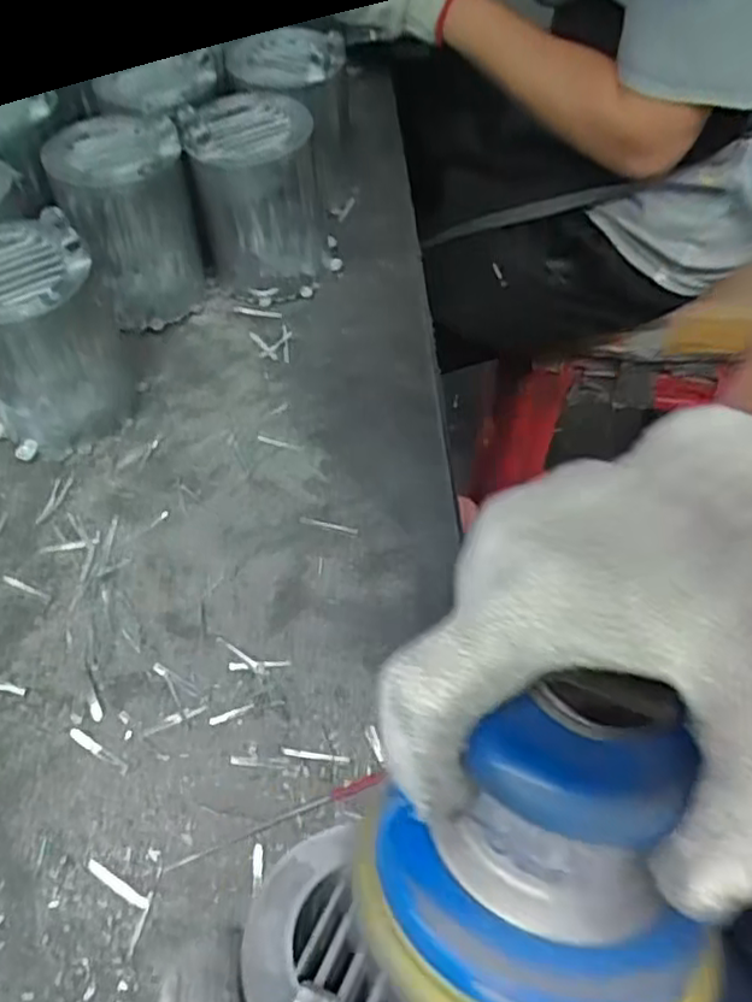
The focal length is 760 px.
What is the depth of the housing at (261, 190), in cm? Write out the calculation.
Edges: (242, 92), (265, 289)
Actual span ≈ 14.2 cm
Span in the image = √((265 - 242)² + (289 - 92)²) = 198 px
Depth = focal length · actual span / span in the image = 760 · 14.2 / 198 = 54.5 cm
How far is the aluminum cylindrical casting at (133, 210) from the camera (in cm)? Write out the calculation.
Edges: (93, 116), (164, 328)
Actual span ≈ 15.5 cm
Span in the image = √((164 - 93)² + (328 - 116)²) = 224 px
Depth = focal length · actual span / span in the image = 760 · 15.5 / 224 = 52.6 cm
